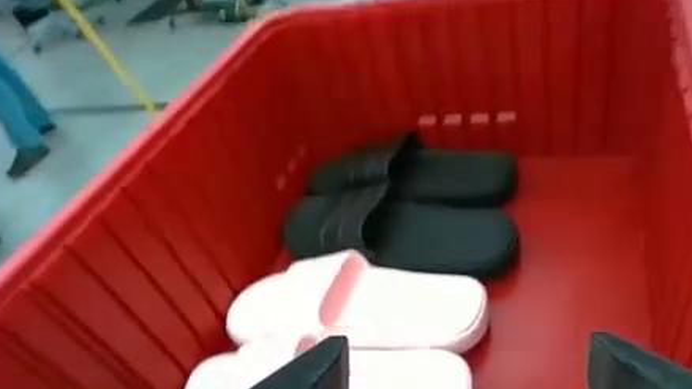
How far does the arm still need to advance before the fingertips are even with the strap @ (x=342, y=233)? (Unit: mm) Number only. 394
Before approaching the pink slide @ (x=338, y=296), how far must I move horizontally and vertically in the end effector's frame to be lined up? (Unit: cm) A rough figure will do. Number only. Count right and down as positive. (-9, 13)
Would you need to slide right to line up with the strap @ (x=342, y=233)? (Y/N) N.
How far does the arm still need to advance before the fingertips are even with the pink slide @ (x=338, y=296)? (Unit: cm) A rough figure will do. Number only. 33
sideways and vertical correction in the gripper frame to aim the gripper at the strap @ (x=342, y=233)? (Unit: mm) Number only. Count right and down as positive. (-91, 93)
